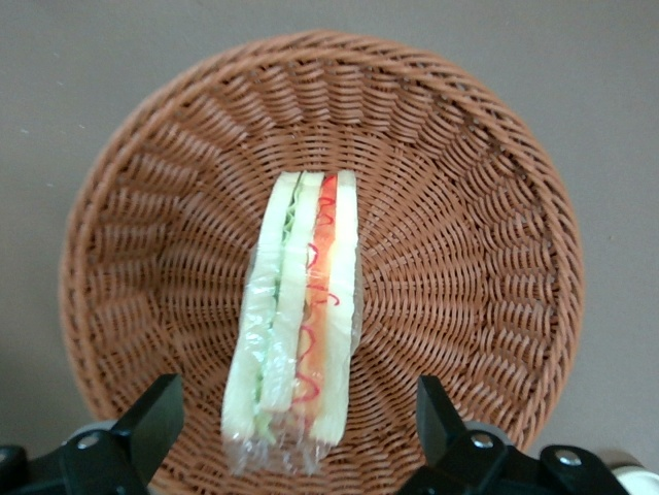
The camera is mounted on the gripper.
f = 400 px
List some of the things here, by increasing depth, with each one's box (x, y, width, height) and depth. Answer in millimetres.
wrapped sandwich: [221, 171, 140, 301]; 157 mm
brown wicker basket: [61, 32, 522, 462]; 269 mm

